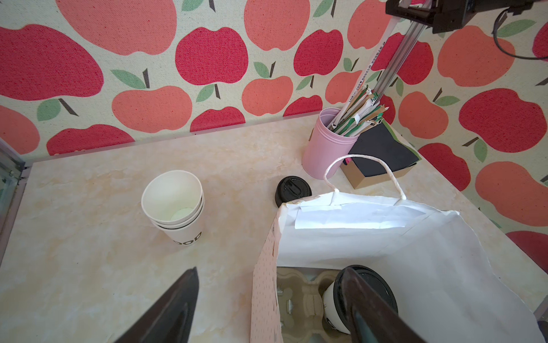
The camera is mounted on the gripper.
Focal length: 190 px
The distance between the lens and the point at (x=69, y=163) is 46.4 cm.
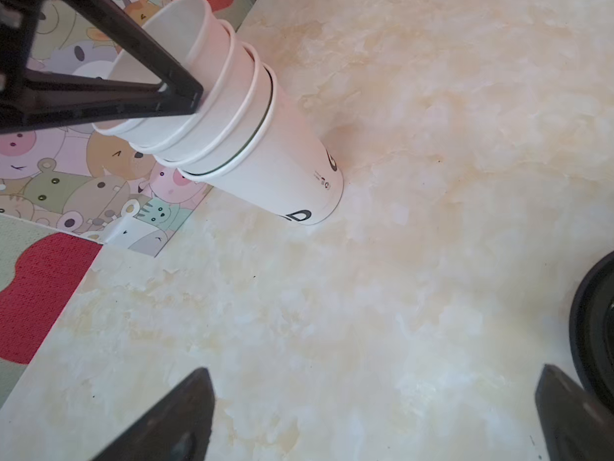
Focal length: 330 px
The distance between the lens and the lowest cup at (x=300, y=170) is 24.2 cm.
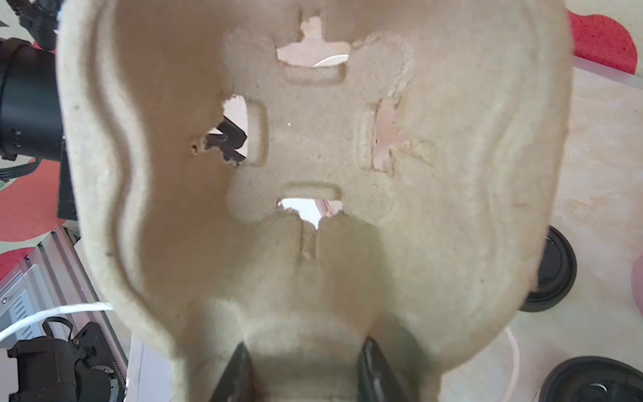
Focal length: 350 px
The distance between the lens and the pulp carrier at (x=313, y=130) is 11.7 cm.
